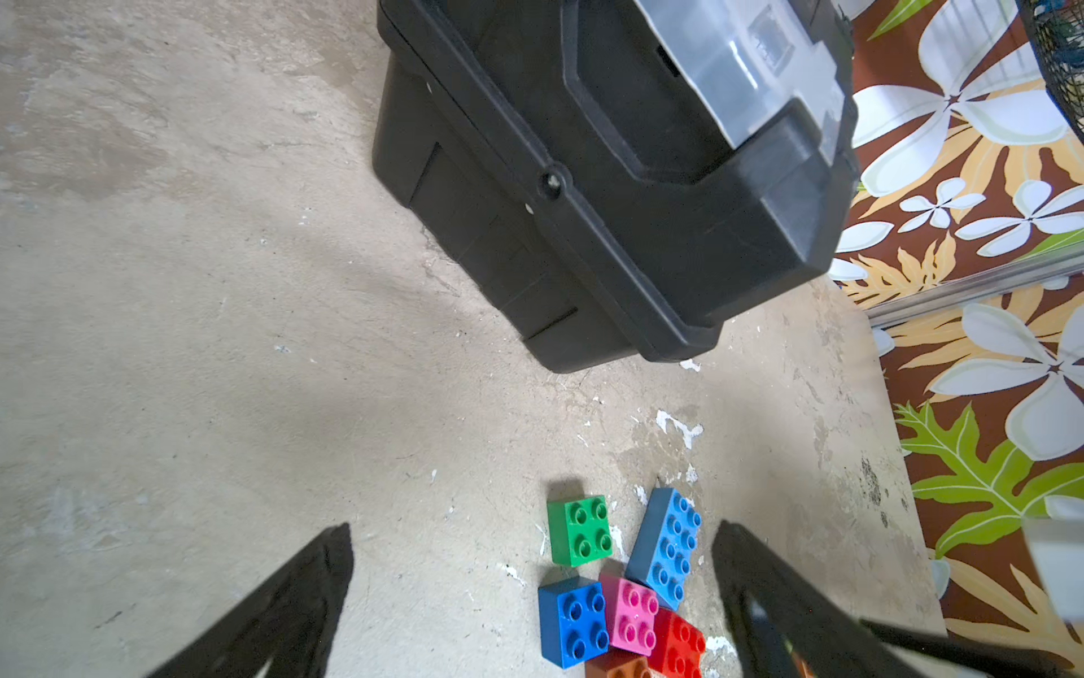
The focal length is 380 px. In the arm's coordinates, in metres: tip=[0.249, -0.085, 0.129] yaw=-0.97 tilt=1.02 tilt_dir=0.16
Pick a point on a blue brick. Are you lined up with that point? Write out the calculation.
Blue brick: at (660, 563)
Where the gripper would land if it went straight down: (400, 529)
Offset right in the picture ≈ 0.165 m
Offset up in the picture ≈ -0.023 m
Picture right, in the arm's axes = (cos(yaw), sin(yaw)) = (cos(-0.97), sin(-0.97)) = (0.565, -0.825)
Picture up, in the arm's axes = (-sin(yaw), cos(yaw)) = (0.825, 0.565)
Move = offset right × picture right + offset up × picture up = 0.165 × (0.565, -0.825) + (-0.023) × (0.825, 0.565) = (0.074, -0.149) m
Target = tip + move = (0.249, -0.085) + (0.074, -0.149) = (0.323, -0.234) m
Distance to move = √(0.074² + (-0.149)²) = 0.166 m
Lined up (within 0.02 m)? 0.166 ≥ 0.02, so no
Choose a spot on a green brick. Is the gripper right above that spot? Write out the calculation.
Green brick: at (581, 542)
Where the gripper would land if it went straight down: (400, 529)
Offset right in the picture ≈ 0.096 m
Offset up in the picture ≈ -0.009 m
Picture right, in the arm's axes = (cos(yaw), sin(yaw)) = (cos(-0.97), sin(-0.97)) = (0.565, -0.825)
Picture up, in the arm's axes = (-sin(yaw), cos(yaw)) = (0.825, 0.565)
Move = offset right × picture right + offset up × picture up = 0.096 × (0.565, -0.825) + (-0.009) × (0.825, 0.565) = (0.047, -0.084) m
Target = tip + move = (0.249, -0.085) + (0.047, -0.084) = (0.296, -0.169) m
Distance to move = √(0.047² + (-0.084)²) = 0.096 m
Lined up (within 0.02 m)? 0.096 ≥ 0.02, so no
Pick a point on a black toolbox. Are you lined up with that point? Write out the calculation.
Black toolbox: at (623, 227)
Where the gripper would land if it went straight down: (400, 529)
Offset right in the picture ≈ 0.042 m
Offset up in the picture ≈ 0.109 m
Picture right, in the arm's axes = (cos(yaw), sin(yaw)) = (cos(-0.97), sin(-0.97)) = (0.565, -0.825)
Picture up, in the arm's axes = (-sin(yaw), cos(yaw)) = (0.825, 0.565)
Move = offset right × picture right + offset up × picture up = 0.042 × (0.565, -0.825) + 0.109 × (0.825, 0.565) = (0.114, 0.027) m
Target = tip + move = (0.249, -0.085) + (0.114, 0.027) = (0.363, -0.058) m
Distance to move = √(0.114² + 0.027²) = 0.117 m
Lined up (within 0.02 m)? 0.117 ≥ 0.02, so no
